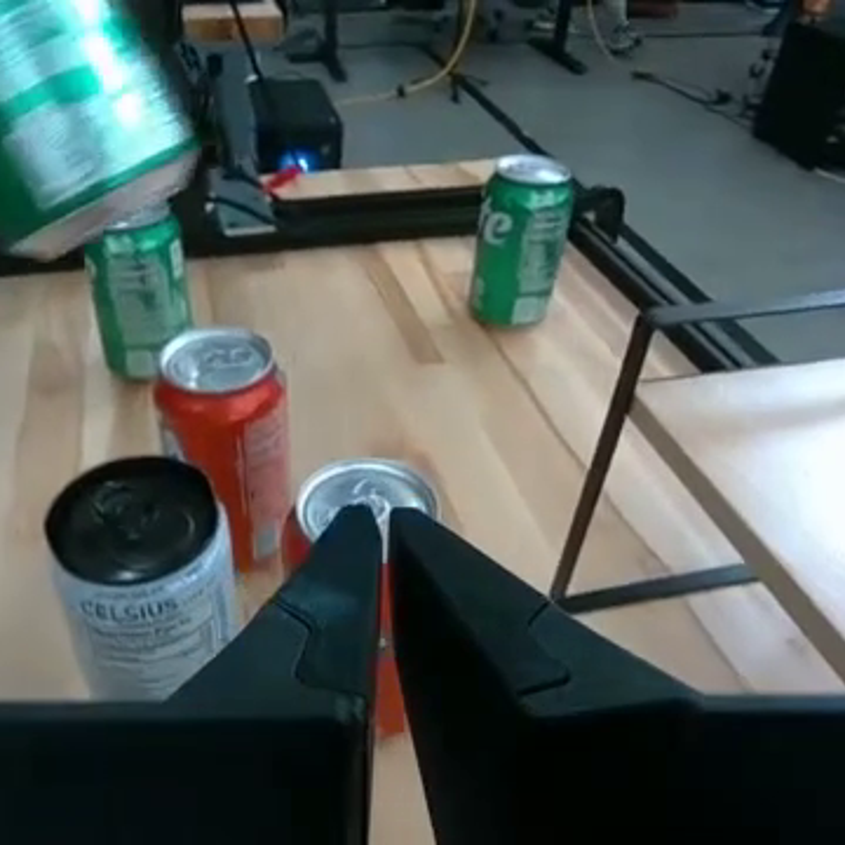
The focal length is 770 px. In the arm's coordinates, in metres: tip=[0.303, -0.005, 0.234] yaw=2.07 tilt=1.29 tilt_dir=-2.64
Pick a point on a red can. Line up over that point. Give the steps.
Red can: at (221, 386)
Spot straight below the gripper: below the picture
Offset right in the picture ≈ -0.059 m
Offset up in the picture ≈ 0.216 m
Picture right, in the arm's axes = (cos(yaw), sin(yaw)) = (cos(2.07), sin(2.07)) = (-0.479, 0.878)
Picture up, in the arm's axes = (-sin(yaw), cos(yaw)) = (-0.878, -0.479)
Move = offset right × picture right + offset up × picture up = -0.059 × (-0.479, 0.878) + 0.216 × (-0.878, -0.479) = (-0.161, -0.155) m
Target = tip + move = (0.303, -0.005) + (-0.161, -0.155) = (0.142, -0.160) m
Distance to move = √((-0.161)² + (-0.155)²) = 0.223 m
Already lined up (within 0.02 m)? 0.223 ≥ 0.02, so no
